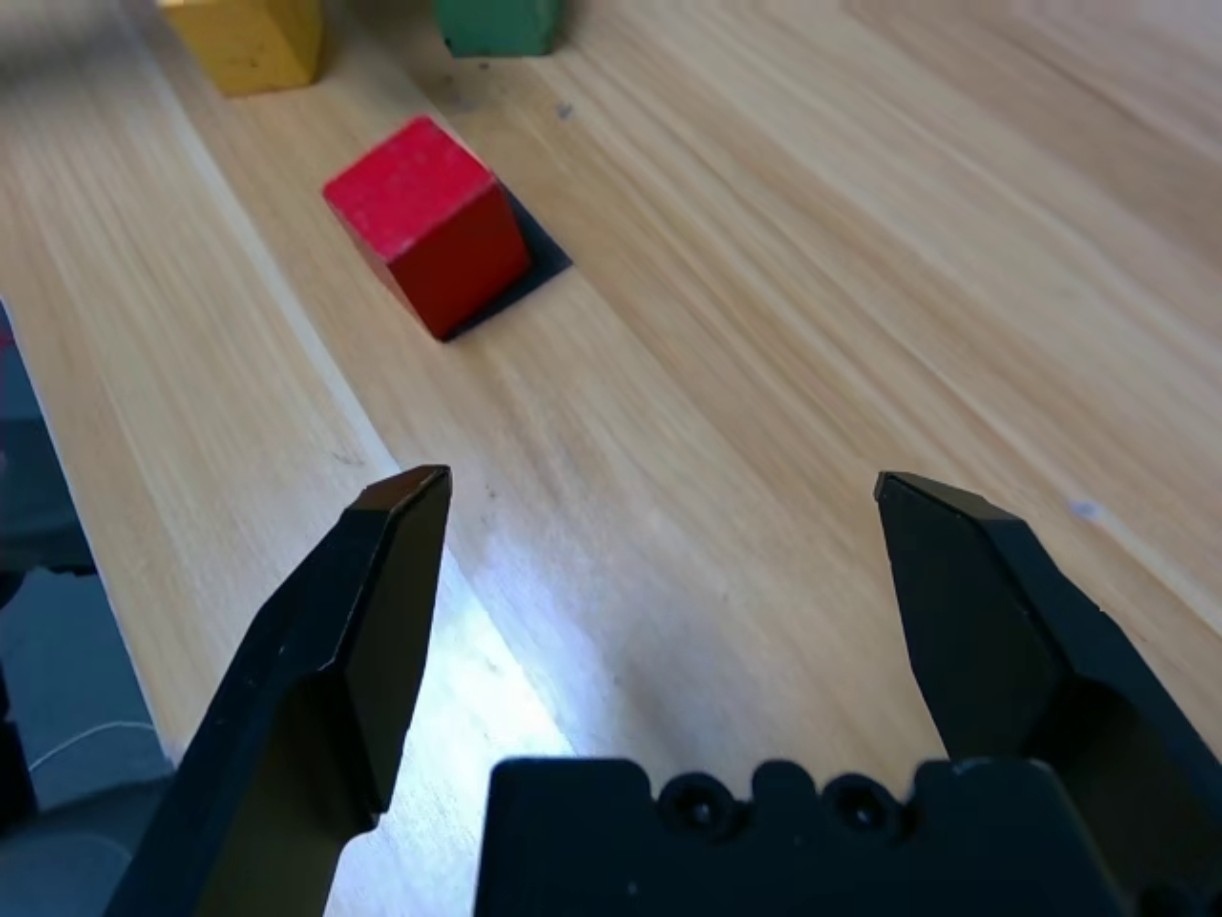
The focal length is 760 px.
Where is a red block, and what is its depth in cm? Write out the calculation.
Pixel: (424, 222)
Opposite edges: (377, 146), (492, 301)
Size in pixels = sqrt((492 - 377)**2 + (301 - 146)**2) = 193 px
Real size ~ 5.6 cm
Depth = focal length * real size / size in pixels = 760 * 5.6 / 193 = 22.1 cm
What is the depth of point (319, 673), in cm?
7.8
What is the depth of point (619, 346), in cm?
23.3
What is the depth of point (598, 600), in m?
0.201
